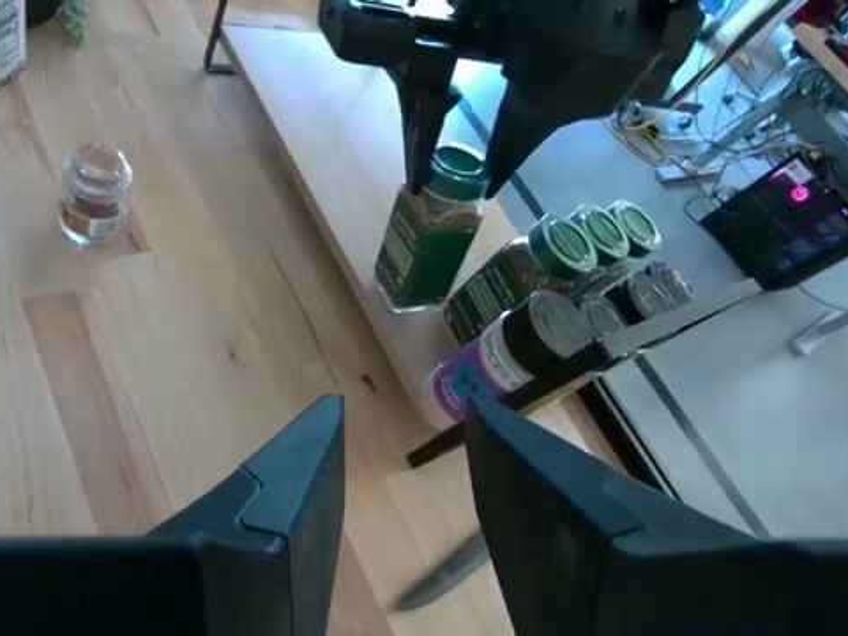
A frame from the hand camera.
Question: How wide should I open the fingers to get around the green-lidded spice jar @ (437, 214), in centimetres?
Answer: Approximately 5.3 cm

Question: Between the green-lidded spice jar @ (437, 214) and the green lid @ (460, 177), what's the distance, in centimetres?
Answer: Approximately 2.5 cm

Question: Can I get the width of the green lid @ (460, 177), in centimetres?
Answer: Approximately 3.4 cm

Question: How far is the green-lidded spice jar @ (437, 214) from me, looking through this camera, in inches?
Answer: Approximately 13.1 in

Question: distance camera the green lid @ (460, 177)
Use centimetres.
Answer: Approximately 32.0 cm

